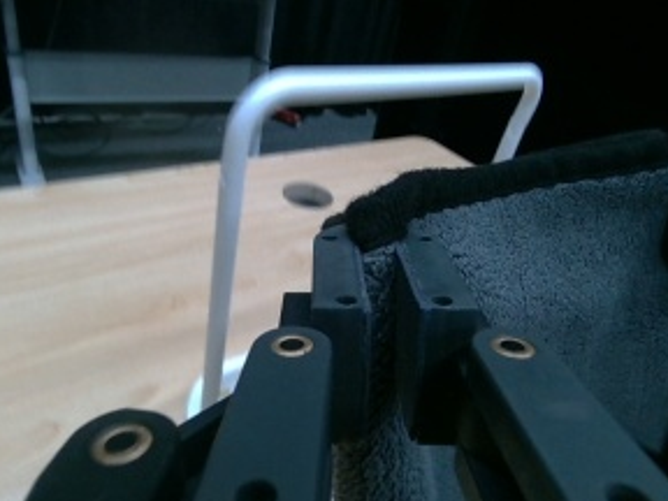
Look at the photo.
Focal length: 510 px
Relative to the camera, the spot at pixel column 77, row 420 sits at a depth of 25.1cm.
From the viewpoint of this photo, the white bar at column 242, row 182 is 15.1cm away.
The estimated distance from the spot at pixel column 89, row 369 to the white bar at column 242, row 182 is 18.7cm.
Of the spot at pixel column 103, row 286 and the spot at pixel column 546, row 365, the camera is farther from the spot at pixel column 103, row 286.
